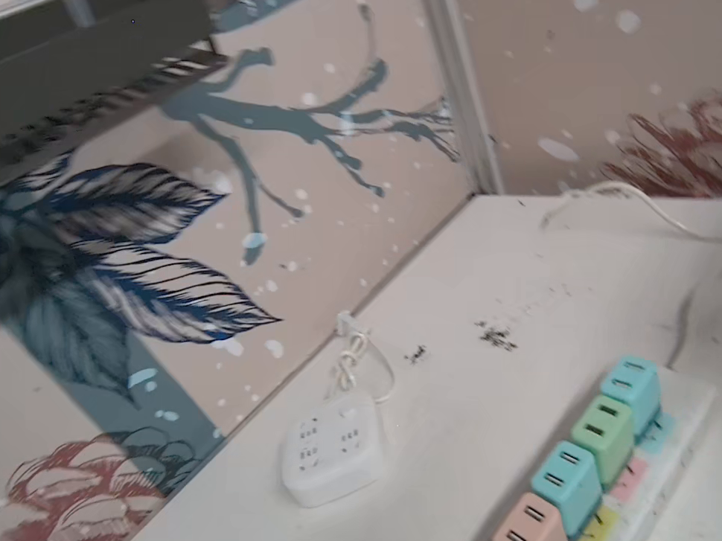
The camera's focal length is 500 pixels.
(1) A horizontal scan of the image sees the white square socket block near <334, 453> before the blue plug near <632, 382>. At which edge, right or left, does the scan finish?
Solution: Right.
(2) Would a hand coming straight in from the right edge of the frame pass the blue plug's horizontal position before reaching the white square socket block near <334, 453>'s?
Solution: Yes.
